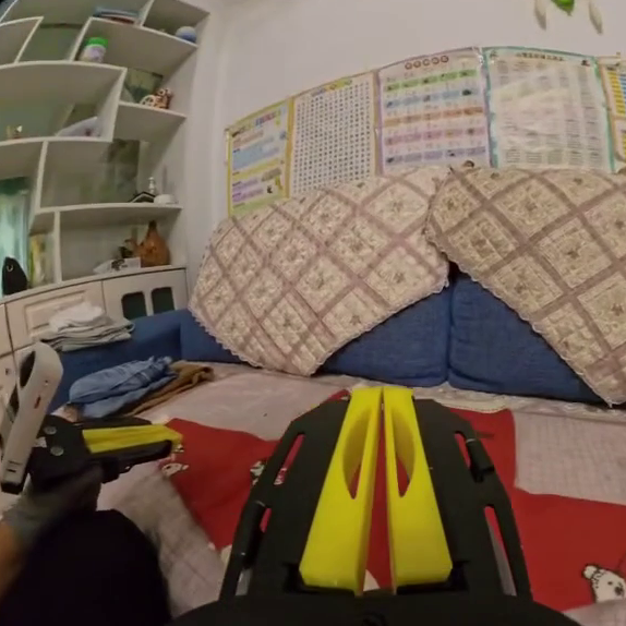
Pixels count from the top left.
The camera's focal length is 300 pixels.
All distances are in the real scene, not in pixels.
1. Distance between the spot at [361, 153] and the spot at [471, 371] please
Roughly 119.2 centimetres
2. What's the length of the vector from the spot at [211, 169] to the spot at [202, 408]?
Roughly 179.2 centimetres
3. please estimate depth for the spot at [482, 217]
Roughly 77.0 centimetres
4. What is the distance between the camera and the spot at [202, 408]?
Roughly 79.2 centimetres
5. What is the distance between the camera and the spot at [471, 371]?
Roughly 71.1 centimetres
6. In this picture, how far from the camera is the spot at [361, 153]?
Roughly 142.4 centimetres
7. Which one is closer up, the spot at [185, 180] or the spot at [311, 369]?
The spot at [311, 369]
